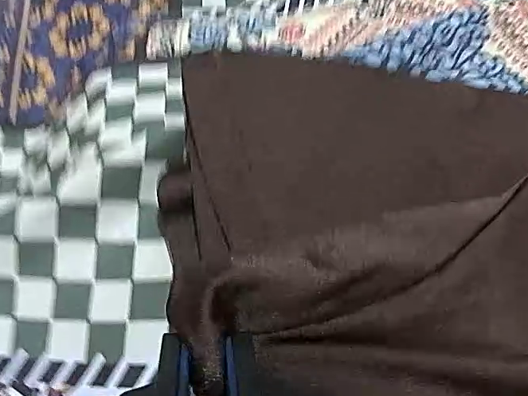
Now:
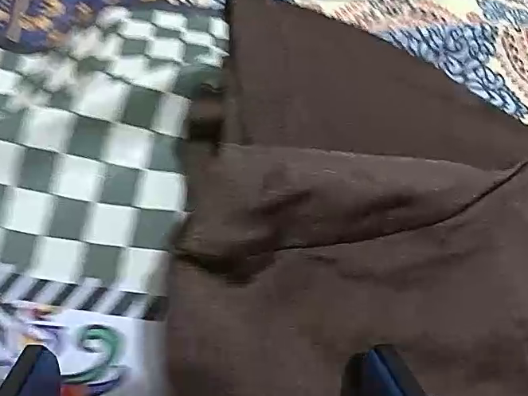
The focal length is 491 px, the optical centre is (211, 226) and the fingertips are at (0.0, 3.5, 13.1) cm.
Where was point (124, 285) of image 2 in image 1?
[129, 358]
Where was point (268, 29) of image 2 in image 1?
[222, 97]
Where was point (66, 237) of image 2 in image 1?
[74, 318]
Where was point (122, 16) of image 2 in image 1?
[107, 79]
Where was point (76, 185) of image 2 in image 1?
[78, 265]
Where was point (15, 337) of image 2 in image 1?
out of view
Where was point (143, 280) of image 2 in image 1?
[146, 351]
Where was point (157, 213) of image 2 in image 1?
[153, 284]
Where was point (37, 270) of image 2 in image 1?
[51, 353]
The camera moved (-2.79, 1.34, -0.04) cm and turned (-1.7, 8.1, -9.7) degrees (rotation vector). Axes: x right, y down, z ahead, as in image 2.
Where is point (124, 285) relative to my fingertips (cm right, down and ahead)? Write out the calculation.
Same point in image 1: (129, 358)
Lens distortion: small
Without the rotation = (129, 358) rotated by (1.7, -8.1, 9.7) degrees = (36, 325)
Parallax in x = 36 - 124 = -88 px
Pixels from centre = 36 - 211 = -175 px
Depth = (focal length * move right - pixels from centre * move ahead) / parallax = (491 * (-2.79) - (-175) * (-0.04)) / (-88) = (-1369.89 - 7) / (-88) = -1376.89 / (-88) = 15.6 cm
Right of the camera = (x - centre x) * depth / focal length = (124 - 211) * 15.6 / 491 = -2.8 cm
Down from the camera = (y - centre y) * depth / focal length = (285 - 226) * 15.6 / 491 = 1.9 cm
From the fingertips = (right, down, depth) - fingertips = (-2.8, 1.9, 15.6) - (0.0, 3.5, 13.1) = (-2.8, -1.6, 2.5) cm
Between the fingers? no
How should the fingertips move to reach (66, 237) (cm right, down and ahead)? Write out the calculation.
Same point in image 1: (74, 318)
Lens distortion: small
Without the rotation = (74, 318) rotated by (1.7, -8.1, 9.7) degrees = (-17, 276)
Parallax in x = -17 - 66 = -83 px
Pixels from centre = -17 - 211 = -228 px
Depth = (focal length * move right - pixels from centre * move ahead) / parallax = (491 * (-2.79) - (-228) * (-0.04)) / (-83) = (-1369.89 - 9.12) / (-83) = -1379.01 / (-83) = 16.6 cm
Right of the camera: about -5.1 cm
Down from the camera: about 0.4 cm
From the fingertips = (right, down, depth) - fingertips = (-5.1, 0.4, 16.6) - (0.0, 3.5, 13.1) = (-5.1, -3.1, 3.5) cm
Between the fingers? no
